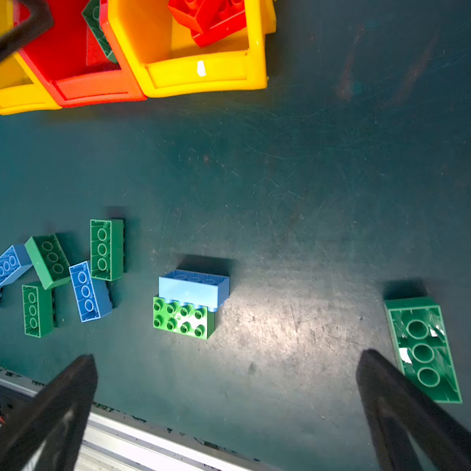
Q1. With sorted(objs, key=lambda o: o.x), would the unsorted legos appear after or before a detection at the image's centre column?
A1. before

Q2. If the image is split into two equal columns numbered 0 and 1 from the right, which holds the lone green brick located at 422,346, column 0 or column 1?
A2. column 0

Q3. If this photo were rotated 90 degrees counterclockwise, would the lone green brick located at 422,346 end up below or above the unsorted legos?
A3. above

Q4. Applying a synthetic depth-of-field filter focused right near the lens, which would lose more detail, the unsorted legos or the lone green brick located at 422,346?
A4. the unsorted legos

